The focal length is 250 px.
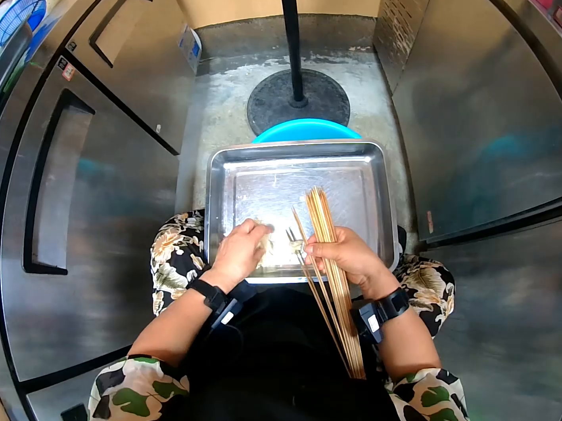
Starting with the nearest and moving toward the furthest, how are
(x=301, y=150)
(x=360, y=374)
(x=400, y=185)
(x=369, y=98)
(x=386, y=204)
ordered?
1. (x=360, y=374)
2. (x=386, y=204)
3. (x=301, y=150)
4. (x=400, y=185)
5. (x=369, y=98)

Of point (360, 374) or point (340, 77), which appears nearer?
point (360, 374)

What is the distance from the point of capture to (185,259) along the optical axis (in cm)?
41.3

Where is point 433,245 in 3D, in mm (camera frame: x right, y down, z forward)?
(505, 113, 687)

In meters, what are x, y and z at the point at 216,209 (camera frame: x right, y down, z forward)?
(-0.139, -0.002, 0.516)

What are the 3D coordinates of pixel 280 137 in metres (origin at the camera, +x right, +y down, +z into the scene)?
(0.000, -0.176, 0.568)

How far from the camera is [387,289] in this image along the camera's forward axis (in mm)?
316

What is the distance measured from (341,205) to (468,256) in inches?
13.13

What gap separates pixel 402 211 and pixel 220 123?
0.82 metres

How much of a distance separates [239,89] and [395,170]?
77.0 centimetres

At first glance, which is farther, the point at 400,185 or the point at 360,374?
the point at 400,185

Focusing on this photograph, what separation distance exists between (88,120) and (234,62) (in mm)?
892

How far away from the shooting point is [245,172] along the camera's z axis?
54.7 cm

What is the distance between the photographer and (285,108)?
91.1 centimetres

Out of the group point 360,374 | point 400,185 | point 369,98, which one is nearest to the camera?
point 360,374

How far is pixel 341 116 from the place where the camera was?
0.91 meters

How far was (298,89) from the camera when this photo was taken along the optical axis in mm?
823

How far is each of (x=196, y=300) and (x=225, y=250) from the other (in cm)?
10.7

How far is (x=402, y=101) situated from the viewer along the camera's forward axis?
29.27 inches

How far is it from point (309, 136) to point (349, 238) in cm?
30.2

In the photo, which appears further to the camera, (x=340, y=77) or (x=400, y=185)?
(x=340, y=77)

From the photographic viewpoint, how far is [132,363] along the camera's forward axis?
216mm

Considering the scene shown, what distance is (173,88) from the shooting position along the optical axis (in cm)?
65.5
